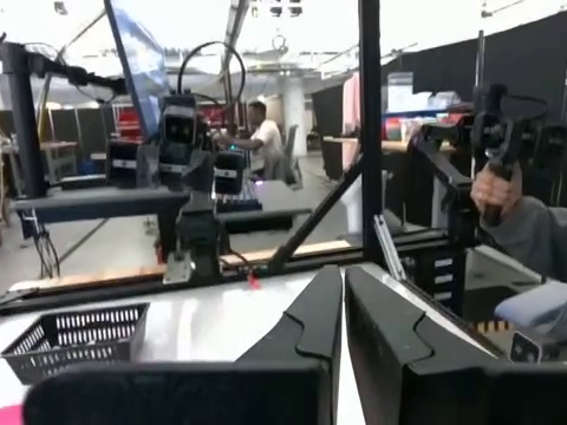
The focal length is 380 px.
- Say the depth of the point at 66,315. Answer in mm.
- The depth is 583 mm.
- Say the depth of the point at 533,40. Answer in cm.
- 240.0 cm from the camera.
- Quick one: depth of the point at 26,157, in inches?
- The depth is 41.4 in.
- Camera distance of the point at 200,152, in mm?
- Maybe 547 mm.
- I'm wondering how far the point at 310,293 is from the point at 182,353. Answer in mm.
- Roughly 515 mm.
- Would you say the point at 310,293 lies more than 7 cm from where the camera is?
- Yes
